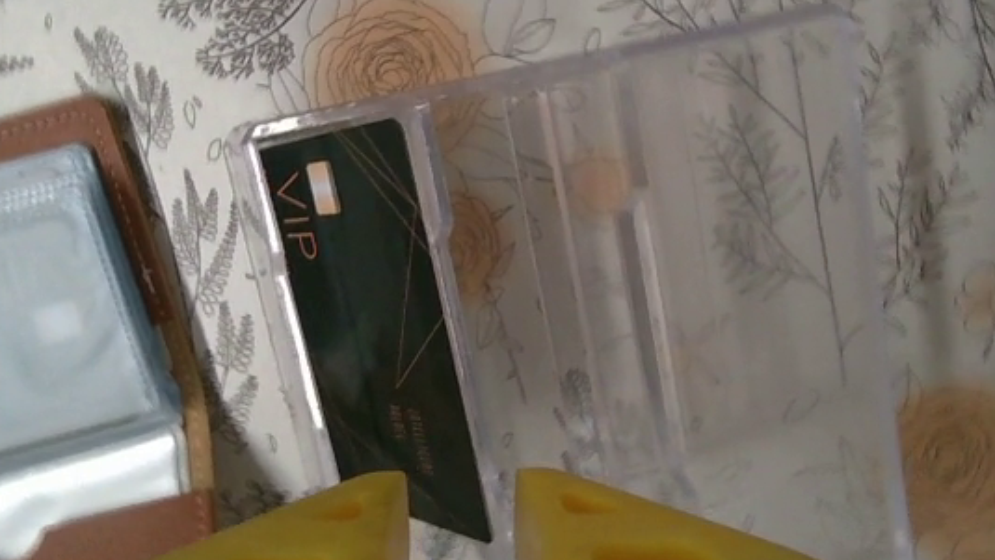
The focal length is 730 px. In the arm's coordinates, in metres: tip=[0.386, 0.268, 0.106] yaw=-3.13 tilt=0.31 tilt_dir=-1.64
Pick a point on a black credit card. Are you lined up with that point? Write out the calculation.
Black credit card: at (384, 320)
Going straight down, the gripper lands at: (453, 385)
Error right in the picture ≈ -0.013 m
Error up in the picture ≈ 0.011 m
Picture right, in the arm's axes = (cos(yaw), sin(yaw)) = (cos(-3.13), sin(-3.13)) = (-1.000, -0.012)
Picture up, in the arm's axes = (-sin(yaw), cos(yaw)) = (0.012, -1.000)
Move = error right × picture right + error up × picture up = -0.013 × (-1.000, -0.012) + 0.011 × (0.012, -1.000) = (0.013, -0.011) m
Goal = tip + move = (0.386, 0.268) + (0.013, -0.011) = (0.399, 0.257) m
Distance to move = √(0.013² + (-0.011)²) = 0.017 m
Lined up (within 0.02 m)? 0.017 < 0.02, so yes
